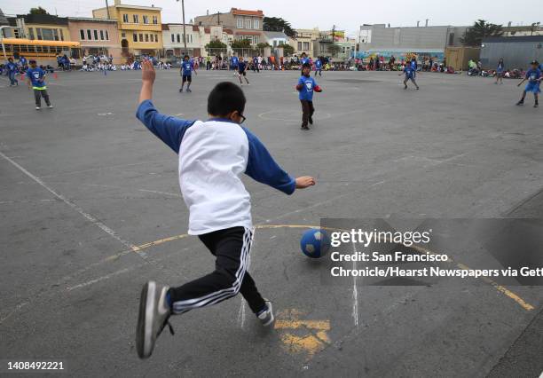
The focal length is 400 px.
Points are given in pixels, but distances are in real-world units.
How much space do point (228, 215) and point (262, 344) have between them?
1.21 m

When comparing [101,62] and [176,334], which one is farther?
[101,62]

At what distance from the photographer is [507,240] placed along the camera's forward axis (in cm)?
479

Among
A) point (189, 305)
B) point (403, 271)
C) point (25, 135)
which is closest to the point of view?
point (189, 305)

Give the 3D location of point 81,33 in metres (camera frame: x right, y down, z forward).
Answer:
(-30.27, -24.77, 62.88)

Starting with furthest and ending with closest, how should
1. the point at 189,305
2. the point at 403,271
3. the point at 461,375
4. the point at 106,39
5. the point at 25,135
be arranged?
the point at 106,39, the point at 25,135, the point at 403,271, the point at 461,375, the point at 189,305

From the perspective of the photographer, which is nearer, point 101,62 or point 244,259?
point 244,259

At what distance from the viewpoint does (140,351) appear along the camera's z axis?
7.16ft

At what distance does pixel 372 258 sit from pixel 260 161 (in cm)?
233

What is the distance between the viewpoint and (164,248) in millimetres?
4648

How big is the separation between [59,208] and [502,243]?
6.04 m

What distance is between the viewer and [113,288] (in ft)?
12.5

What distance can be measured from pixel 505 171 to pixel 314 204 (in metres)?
4.22

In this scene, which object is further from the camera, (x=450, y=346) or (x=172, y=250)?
(x=172, y=250)

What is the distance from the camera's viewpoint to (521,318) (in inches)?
132

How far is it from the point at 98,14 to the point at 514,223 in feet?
291

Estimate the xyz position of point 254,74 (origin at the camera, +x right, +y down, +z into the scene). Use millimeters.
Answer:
(-1733, -11420, 39594)

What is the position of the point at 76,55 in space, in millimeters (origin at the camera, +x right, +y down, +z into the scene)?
(-27314, -18728, 55438)

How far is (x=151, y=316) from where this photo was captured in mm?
2213

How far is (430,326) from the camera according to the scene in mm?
3275

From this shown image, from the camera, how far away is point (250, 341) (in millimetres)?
3113

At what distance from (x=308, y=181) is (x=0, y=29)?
45.6m

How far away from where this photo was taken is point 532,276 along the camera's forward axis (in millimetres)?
4039
